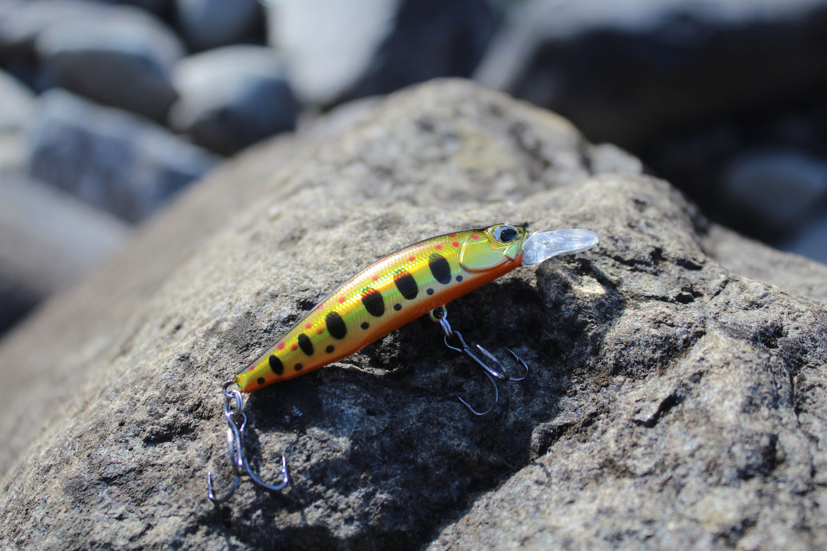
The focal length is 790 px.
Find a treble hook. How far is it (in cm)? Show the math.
Pixel: (240, 448)
Edge pixels: (228, 380), (253, 483)
Size in the image = √((253 - 228)² + (483 - 380)²) = 106 px
Actual size ≈ 2.1 cm
Depth = focal length · actual size / size in the image = 790 · 2.1 / 106 = 15.7 cm
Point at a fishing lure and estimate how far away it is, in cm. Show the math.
Pixel: (388, 313)
Edge pixels: (206, 475), (584, 230)
Size in the image = √((584 - 206)² + (475 - 230)²) = 450 px
Actual size ≈ 9.3 cm
Depth = focal length · actual size / size in the image = 790 · 9.3 / 450 = 16.3 cm
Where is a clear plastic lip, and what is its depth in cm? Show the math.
Pixel: (557, 244)
Edge pixels: (522, 252), (597, 236)
Size in the image = √((597 - 522)² + (252 - 236)²) = 77 px
Actual size ≈ 1.6 cm
Depth = focal length · actual size / size in the image = 790 · 1.6 / 77 = 16.4 cm
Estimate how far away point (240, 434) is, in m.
0.16
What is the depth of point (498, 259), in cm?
16.6
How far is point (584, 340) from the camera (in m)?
0.17
